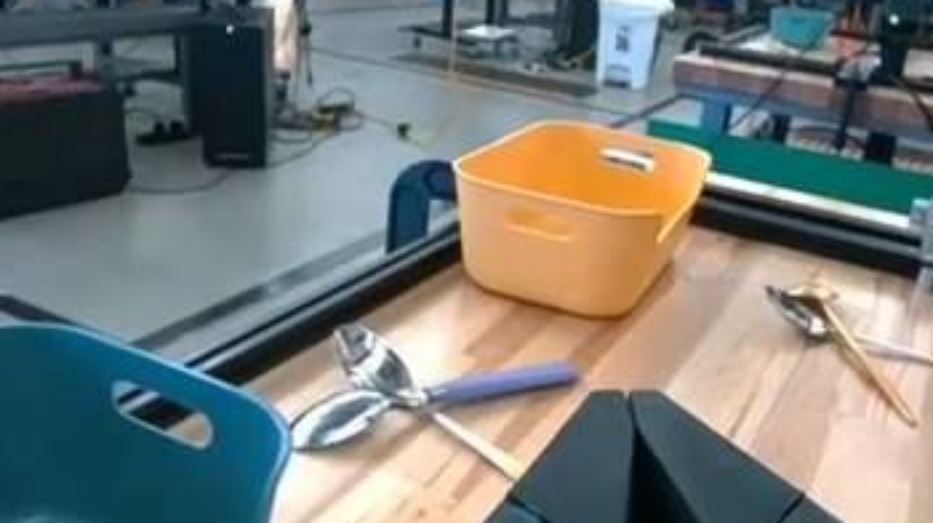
How much more forward travel do the fingers need to be level with the lavender handle?
(A) 2.874m
(B) 0.651m
(C) 0.310m
(D) 1.368m
C
How far across, left or right, is the lavender handle from the jaws?
(A) 0.050m to the right
(B) 0.050m to the left
B
